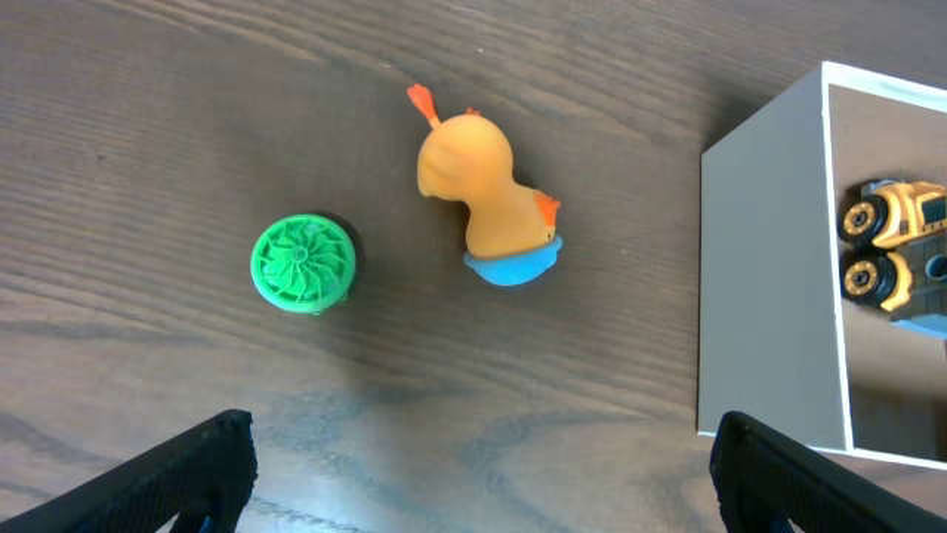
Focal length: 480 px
Q: If the image were rotated a full 360 degrees, which side would the green round toy located at (x=304, y=250) be on, left or right?
A) right
B) left
A: B)
Q: If a waterline drawn on the image rose steadily from its bottom edge, which of the green round toy located at (x=304, y=250) or the orange duck toy located at (x=465, y=160) would it reach last?
A) the orange duck toy
B) the green round toy
A: A)
Q: If a cloth is pulled across the picture starting from the right edge, which gets covered first: the orange duck toy located at (x=465, y=160) or the green round toy located at (x=304, y=250)?
A) the green round toy
B) the orange duck toy
A: B)
